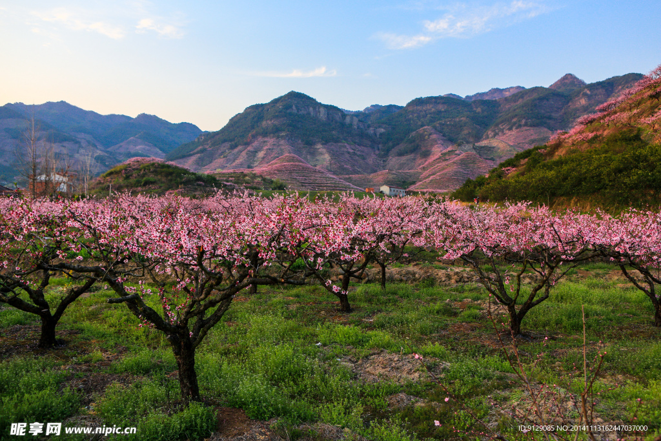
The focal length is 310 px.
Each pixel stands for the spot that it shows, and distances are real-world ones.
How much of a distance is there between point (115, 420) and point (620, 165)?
44.6 m

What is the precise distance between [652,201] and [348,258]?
33180 millimetres

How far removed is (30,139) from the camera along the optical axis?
136ft

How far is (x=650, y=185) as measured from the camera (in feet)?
98.7

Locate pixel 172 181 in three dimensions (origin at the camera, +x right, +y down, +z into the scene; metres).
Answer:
(-33.92, -8.32, 67.44)

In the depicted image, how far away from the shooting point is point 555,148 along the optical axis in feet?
180

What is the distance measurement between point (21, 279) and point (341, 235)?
9836 mm

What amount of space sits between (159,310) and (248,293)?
221 inches

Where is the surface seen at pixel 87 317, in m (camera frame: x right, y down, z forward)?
(-10.85, 4.32, 14.01)

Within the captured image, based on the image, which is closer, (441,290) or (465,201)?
(441,290)

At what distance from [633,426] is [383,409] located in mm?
4938

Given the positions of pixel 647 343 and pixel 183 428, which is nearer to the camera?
pixel 183 428

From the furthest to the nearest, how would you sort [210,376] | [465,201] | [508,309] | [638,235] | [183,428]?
[465,201] > [638,235] > [508,309] > [210,376] > [183,428]

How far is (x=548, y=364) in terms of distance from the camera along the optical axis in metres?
9.56

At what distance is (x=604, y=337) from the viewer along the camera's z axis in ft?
37.7

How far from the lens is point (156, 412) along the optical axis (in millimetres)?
6887

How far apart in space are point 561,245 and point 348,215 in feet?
32.4

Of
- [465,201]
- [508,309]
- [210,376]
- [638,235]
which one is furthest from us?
[465,201]

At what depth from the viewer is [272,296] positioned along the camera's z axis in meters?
18.1

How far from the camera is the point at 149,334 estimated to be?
12.4 meters

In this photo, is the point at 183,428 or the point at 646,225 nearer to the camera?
the point at 183,428

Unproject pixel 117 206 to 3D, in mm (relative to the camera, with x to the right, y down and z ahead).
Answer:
(-16225, -1034, 23938)

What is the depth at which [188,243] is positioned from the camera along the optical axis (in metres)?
8.52
